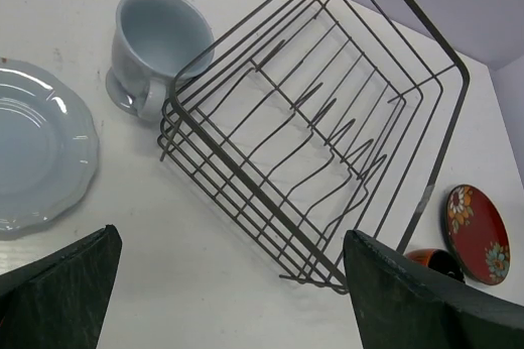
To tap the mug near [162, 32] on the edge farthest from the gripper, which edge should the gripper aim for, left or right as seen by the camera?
Left.

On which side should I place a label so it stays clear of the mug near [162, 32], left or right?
Right.

